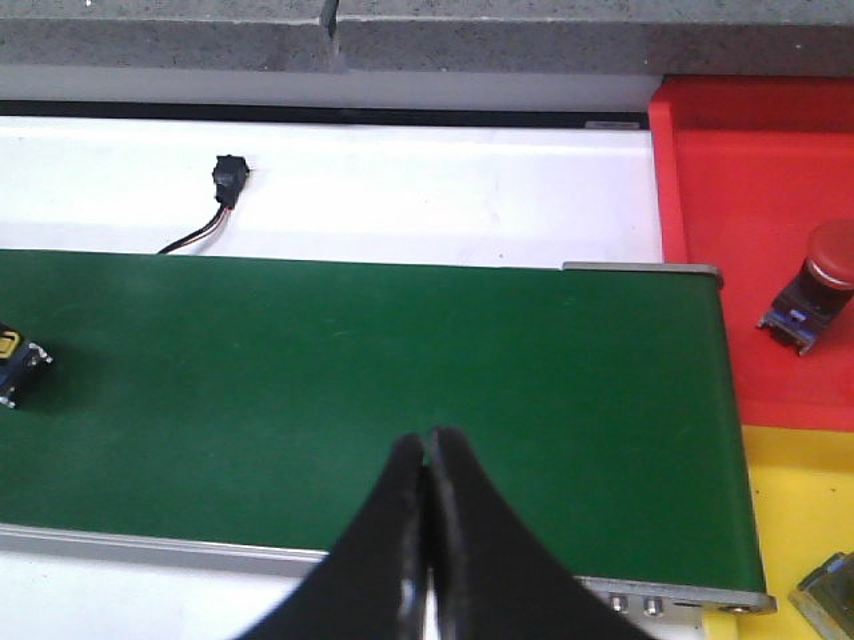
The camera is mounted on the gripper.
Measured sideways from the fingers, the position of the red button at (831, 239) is 19.3 centimetres right.
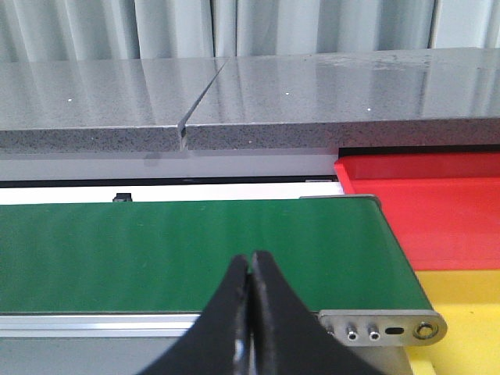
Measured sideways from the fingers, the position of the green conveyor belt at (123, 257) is 10.5 centimetres left.
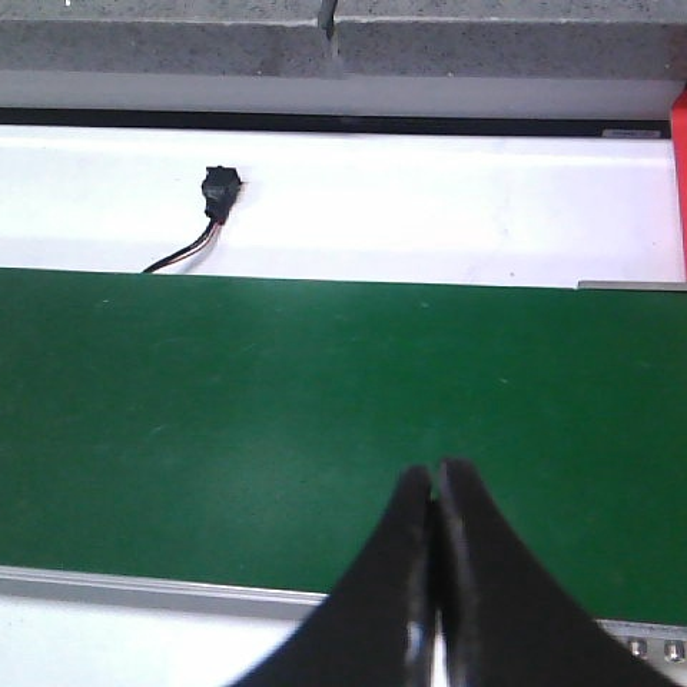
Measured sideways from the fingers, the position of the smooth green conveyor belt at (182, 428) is 11.4 centimetres left.
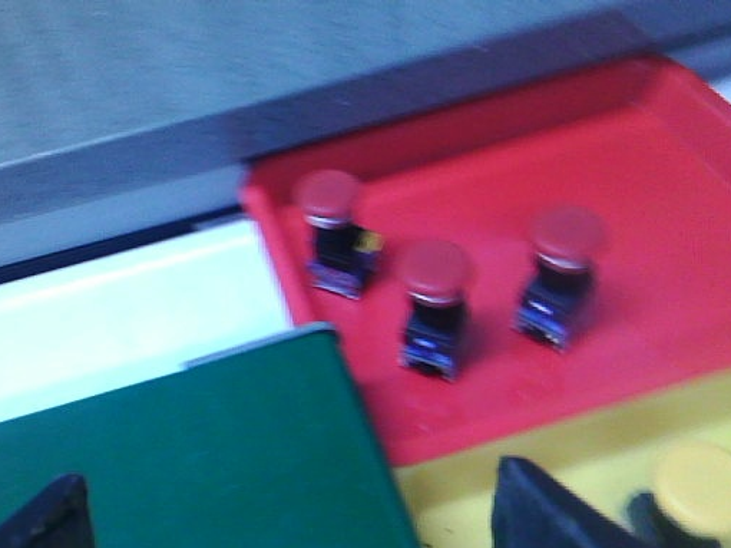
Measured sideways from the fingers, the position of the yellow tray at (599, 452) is 15.3 centimetres right.
